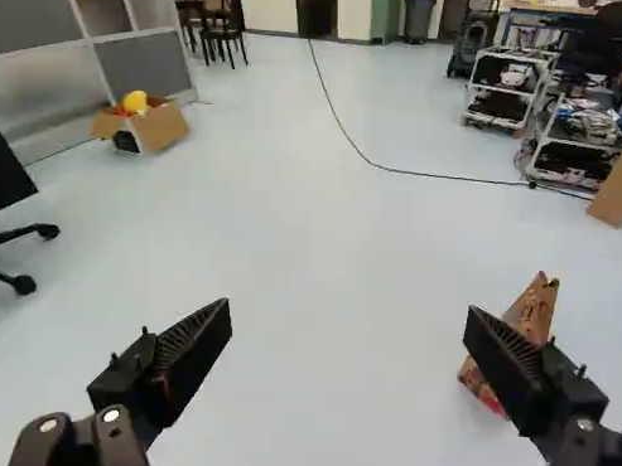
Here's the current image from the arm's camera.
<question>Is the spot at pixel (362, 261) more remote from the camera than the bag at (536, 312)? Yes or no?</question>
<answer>Yes.</answer>
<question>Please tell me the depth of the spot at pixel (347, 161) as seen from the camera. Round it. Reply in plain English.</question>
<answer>The camera is 7 feet from the spot at pixel (347, 161).</answer>
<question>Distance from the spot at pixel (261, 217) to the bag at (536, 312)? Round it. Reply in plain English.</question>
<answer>They're about 4 feet apart.</answer>
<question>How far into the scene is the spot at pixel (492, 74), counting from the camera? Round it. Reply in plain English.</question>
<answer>It's about 7 feet away.</answer>
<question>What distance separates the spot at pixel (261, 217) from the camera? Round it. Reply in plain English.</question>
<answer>6 feet or so.</answer>
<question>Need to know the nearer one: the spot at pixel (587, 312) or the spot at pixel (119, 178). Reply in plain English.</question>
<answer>The spot at pixel (587, 312) is closest.</answer>
